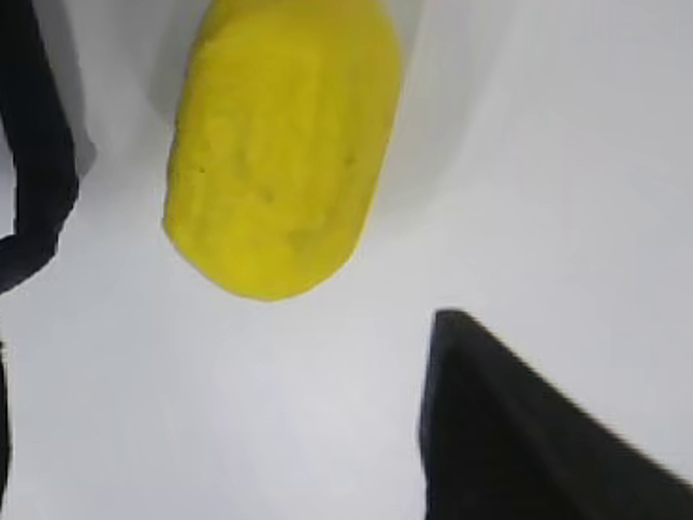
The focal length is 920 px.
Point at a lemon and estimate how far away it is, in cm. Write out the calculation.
Location: (297, 66)
Edges: (180, 102), (384, 153)
Size in the image = √((384 - 180)² + (153 - 102)²) = 210 px
Physical size ≈ 4.2 cm
Distance = focal length × physical size / size in the image = 920 × 4.2 / 210 = 18.4 cm
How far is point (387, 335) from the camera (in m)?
0.228
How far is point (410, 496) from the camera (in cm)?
24.1
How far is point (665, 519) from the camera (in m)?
0.075
